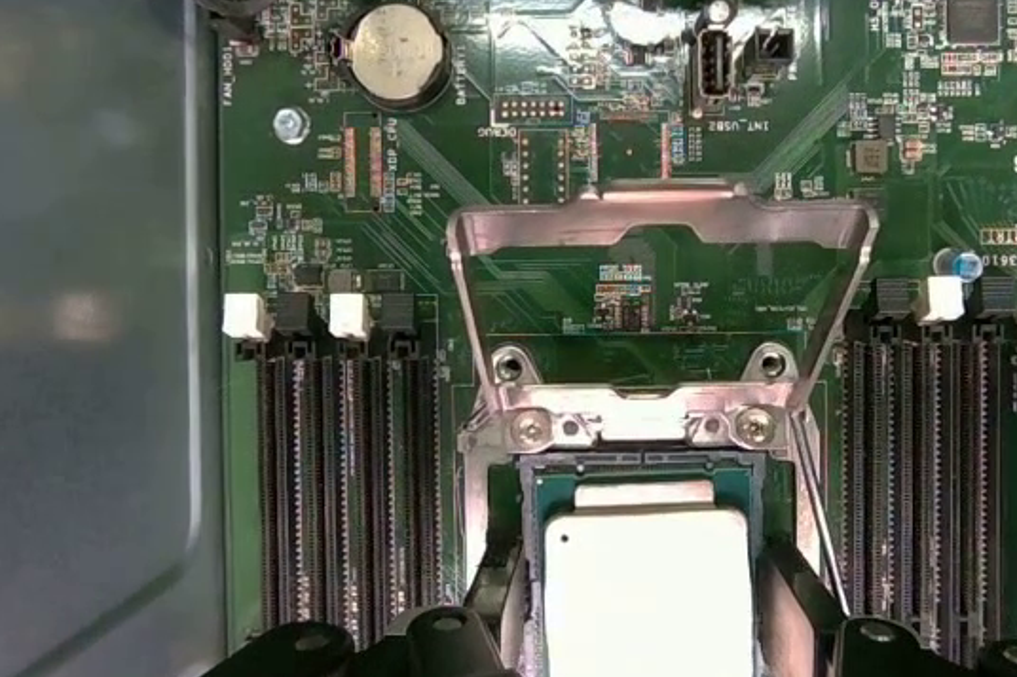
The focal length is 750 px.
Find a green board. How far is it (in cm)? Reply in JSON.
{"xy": [558, 71], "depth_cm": 16.2}
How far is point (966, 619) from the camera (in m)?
0.16
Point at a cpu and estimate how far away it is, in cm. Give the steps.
Pixel: (647, 611)
Edges: (544, 620), (751, 612)
Apparent size = sqrt((751 - 544)^2 + (620 - 612)^2) = 207 px
True size: about 4.1 cm
Distance from the camera = focal length * true size / apparent size = 750 * 4.1 / 207 = 14.9 cm
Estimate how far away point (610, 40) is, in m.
0.16
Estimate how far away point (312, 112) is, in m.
0.16
